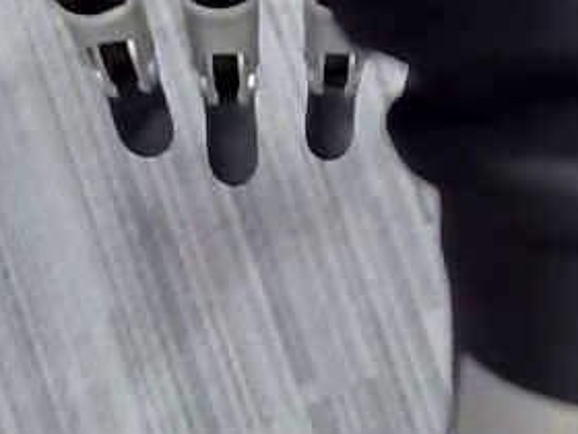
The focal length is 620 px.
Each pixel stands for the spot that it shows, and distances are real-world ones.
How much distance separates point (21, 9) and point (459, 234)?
650 mm

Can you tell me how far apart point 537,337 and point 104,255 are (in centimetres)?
57.6

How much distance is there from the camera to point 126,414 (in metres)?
0.583

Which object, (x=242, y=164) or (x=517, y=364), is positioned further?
(x=242, y=164)

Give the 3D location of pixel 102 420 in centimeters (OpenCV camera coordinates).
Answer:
(-17.5, 19.1, 57.7)

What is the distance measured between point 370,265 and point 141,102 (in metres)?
0.530

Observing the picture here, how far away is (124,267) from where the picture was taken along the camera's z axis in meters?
0.602

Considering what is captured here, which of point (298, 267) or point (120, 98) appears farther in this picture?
point (298, 267)

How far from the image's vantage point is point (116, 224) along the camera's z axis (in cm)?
60.7

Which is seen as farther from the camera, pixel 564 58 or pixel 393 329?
pixel 393 329

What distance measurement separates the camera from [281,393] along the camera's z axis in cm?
62.1

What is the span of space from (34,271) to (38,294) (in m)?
0.021

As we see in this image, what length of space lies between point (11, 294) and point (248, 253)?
225 mm

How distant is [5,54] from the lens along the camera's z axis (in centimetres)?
60.6

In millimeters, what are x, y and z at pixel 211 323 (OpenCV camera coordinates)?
(-77, 106, 615)

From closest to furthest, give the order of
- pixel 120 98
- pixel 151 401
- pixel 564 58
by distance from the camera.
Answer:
1. pixel 564 58
2. pixel 120 98
3. pixel 151 401

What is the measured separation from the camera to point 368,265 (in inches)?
26.26

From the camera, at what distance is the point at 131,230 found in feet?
1.998

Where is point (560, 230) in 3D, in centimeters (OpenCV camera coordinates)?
(2.3, 0.1, 5.4)

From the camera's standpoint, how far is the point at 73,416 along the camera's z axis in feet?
1.874

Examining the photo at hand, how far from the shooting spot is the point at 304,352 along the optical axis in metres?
0.633

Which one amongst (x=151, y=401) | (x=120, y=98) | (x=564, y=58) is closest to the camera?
(x=564, y=58)

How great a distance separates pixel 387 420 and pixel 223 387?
17.7 centimetres
